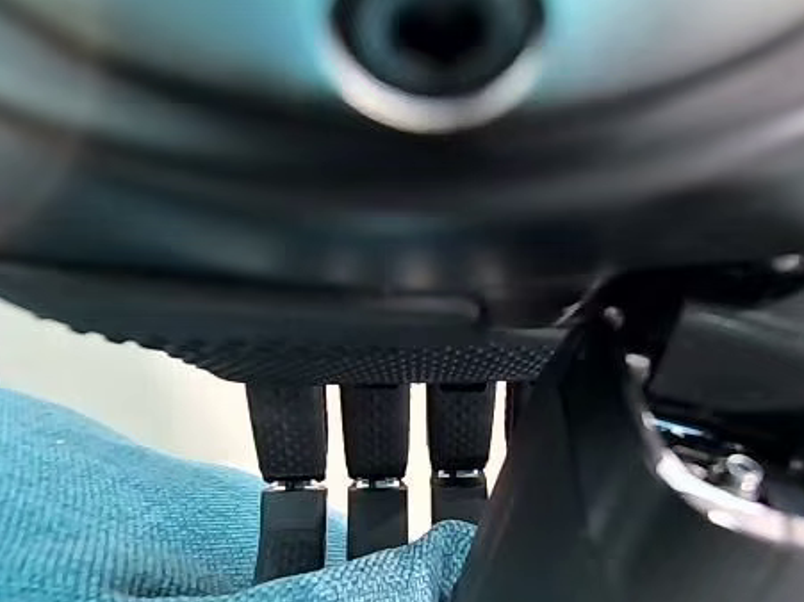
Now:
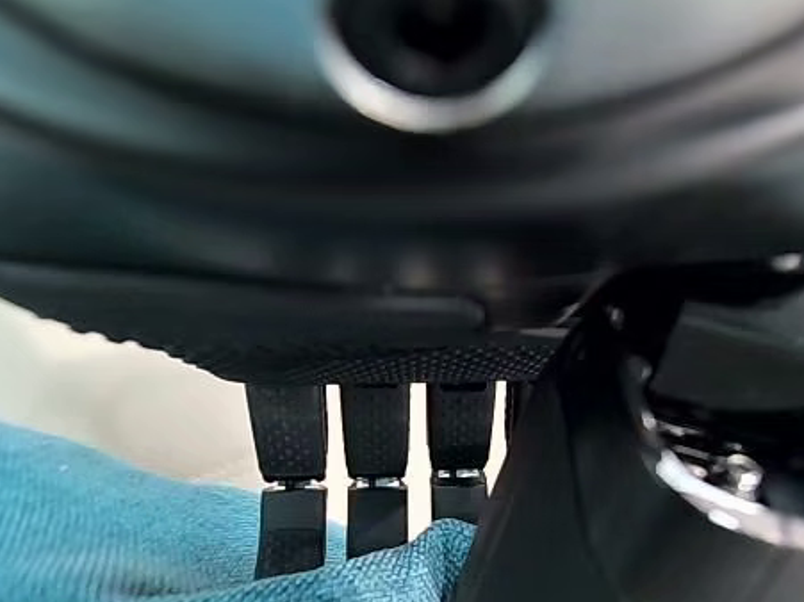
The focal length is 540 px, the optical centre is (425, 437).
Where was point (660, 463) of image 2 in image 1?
on the gripper
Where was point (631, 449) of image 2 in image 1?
on the gripper
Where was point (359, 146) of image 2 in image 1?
on the gripper
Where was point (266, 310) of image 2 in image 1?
on the gripper
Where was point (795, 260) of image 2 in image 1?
on the gripper
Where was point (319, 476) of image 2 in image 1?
on the gripper
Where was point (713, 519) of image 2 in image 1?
on the gripper
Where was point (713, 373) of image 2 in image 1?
on the gripper
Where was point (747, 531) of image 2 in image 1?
on the gripper
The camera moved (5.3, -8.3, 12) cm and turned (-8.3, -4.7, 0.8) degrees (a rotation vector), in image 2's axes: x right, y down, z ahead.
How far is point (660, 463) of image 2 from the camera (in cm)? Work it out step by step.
In image 1: it moves with the camera, so can't triangulate
Depth ≈ 6.1 cm
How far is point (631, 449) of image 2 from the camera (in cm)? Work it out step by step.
In image 1: it moves with the camera, so can't triangulate
Depth ≈ 6.3 cm
